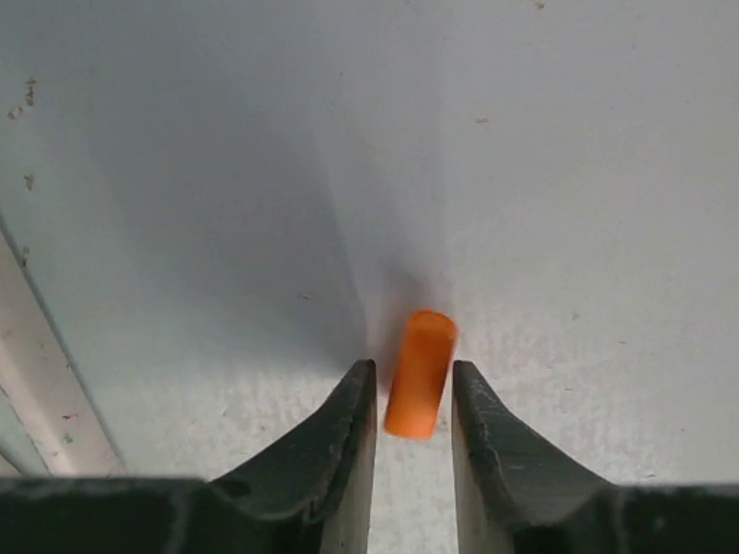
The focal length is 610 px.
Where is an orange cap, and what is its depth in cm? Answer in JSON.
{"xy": [430, 332], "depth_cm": 14.4}
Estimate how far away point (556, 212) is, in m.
0.150
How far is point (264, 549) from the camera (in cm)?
4.2
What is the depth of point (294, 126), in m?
0.123
